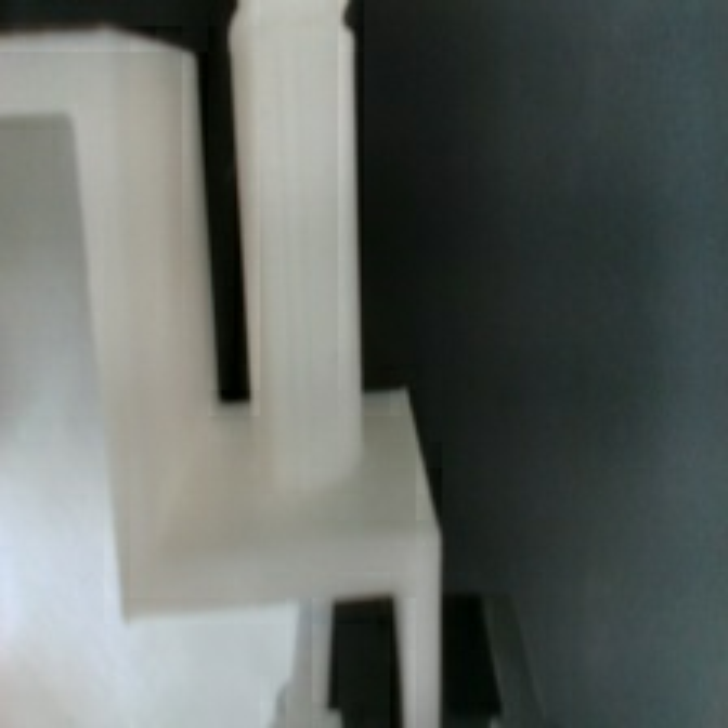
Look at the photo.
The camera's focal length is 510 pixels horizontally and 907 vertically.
<question>distance camera the point at (638, 638)
Measure in millimeters.</question>
<answer>117</answer>
